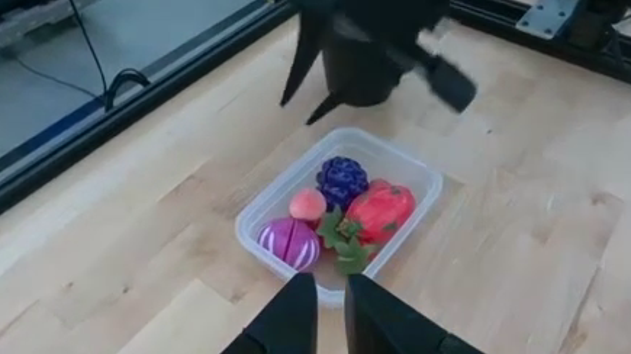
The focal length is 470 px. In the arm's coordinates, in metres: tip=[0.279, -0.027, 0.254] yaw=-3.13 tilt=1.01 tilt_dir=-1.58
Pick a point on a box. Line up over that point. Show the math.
Box: pixel (257, 219)
Where the gripper would land: below the image
Error right in the image ≈ -0.035 m
Error up in the image ≈ 0.197 m
Image right, in the arm's axes = (cos(yaw), sin(yaw)) = (cos(-3.13), sin(-3.13)) = (-1.000, -0.012)
Image up, in the arm's axes = (-sin(yaw), cos(yaw)) = (0.012, -1.000)
Move = error right * image right + error up * image up = -0.035 * (-1.000, -0.012) + 0.197 * (0.012, -1.000) = (0.037, -0.197) m
Target = tip + move = (0.279, -0.027) + (0.037, -0.197) = (0.316, -0.224) m
Length of the move = sqrt(0.037^2 + (-0.197)^2) = 0.200 m
Lined up before the move (within 0.02 m)? 0.200 >= 0.02, so no
